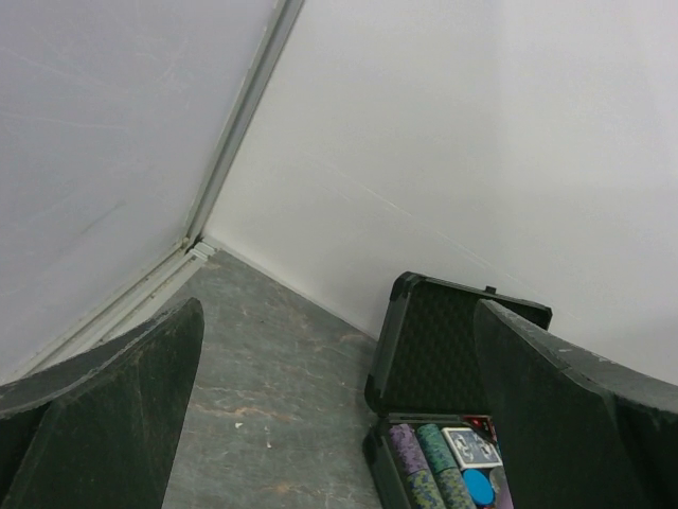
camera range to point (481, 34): 0.661 meters
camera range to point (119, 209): 0.575 meters
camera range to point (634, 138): 0.680 meters
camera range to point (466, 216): 0.782 meters
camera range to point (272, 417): 0.625 meters
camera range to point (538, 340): 0.106 meters
